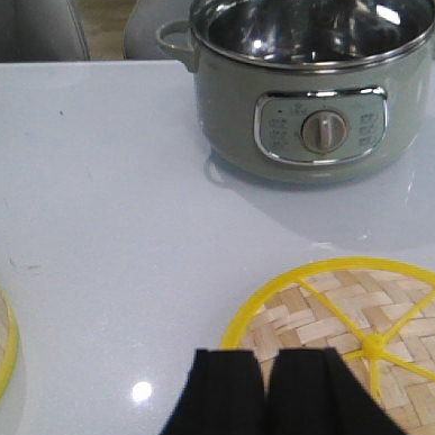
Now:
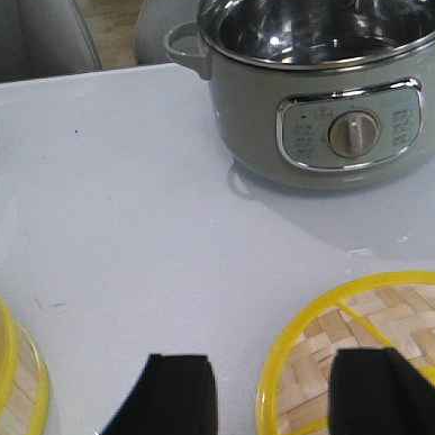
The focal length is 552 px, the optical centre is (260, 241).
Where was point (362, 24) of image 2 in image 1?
[339, 41]
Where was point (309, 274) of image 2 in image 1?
[274, 257]
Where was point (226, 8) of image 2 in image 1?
[217, 11]
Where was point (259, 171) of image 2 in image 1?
[234, 161]
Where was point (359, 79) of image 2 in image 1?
[332, 81]
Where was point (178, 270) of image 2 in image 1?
[151, 245]
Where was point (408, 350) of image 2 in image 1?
[358, 322]
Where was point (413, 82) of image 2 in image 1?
[380, 90]
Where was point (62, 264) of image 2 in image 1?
[38, 232]
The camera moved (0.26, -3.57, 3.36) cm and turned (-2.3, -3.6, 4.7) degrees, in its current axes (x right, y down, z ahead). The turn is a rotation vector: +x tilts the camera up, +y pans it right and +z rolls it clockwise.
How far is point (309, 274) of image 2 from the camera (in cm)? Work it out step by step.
In image 1: (274, 257)
Lens distortion: small
Without the rotation = (274, 257) rotated by (2.3, 3.6, -4.7) degrees = (309, 232)
Disparity in y = 232 - 274 = -42 px
Pixels from centre = 232 - 241 = -9 px
Depth = (focal length * move down - pixels from centre * move ahead) / disparity = (552 * (-3.57) - (-9) * 3.36) / (-42) = (-1970.64 - (-30.24)) / (-42) = -1940.4 / (-42) = 46.2 cm
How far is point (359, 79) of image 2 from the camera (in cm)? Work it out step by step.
In image 1: (332, 81)
Lens distortion: small
Without the rotation = (332, 81) rotated by (2.3, 3.6, -4.7) degrees = (354, 48)
Disparity in y = 48 - 79 = -31 px
Pixels from centre = 48 - 241 = -193 px
Depth = (focal length * move down - pixels from centre * move ahead) / disparity = (552 * (-3.57) - (-193) * 3.36) / (-31) = (-1970.64 - (-648.48)) / (-31) = -1322.16 / (-31) = 42.7 cm
